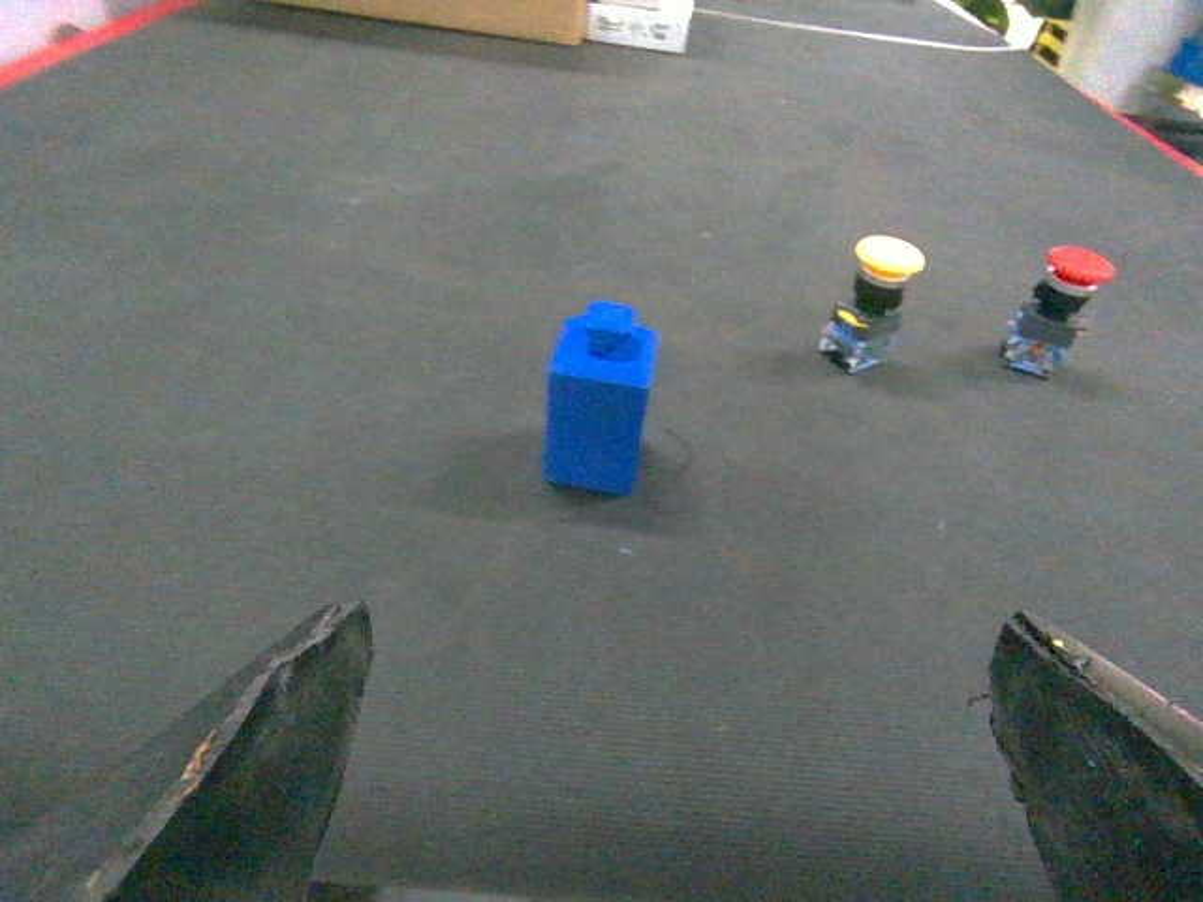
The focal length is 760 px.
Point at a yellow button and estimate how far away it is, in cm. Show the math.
Position in the image: (888, 258)
Opposite edges: (858, 258), (923, 258)
Size in pixels = 923 − 858 = 65 px
Real size ≈ 3.8 cm
Distance = focal length × real size ÷ size in pixels = 760 × 3.8 ÷ 65 = 44.4 cm
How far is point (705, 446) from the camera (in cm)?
41.9
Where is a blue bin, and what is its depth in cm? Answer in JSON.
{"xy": [604, 361], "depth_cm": 34.4}
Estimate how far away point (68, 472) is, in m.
0.358
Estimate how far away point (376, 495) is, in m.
0.369
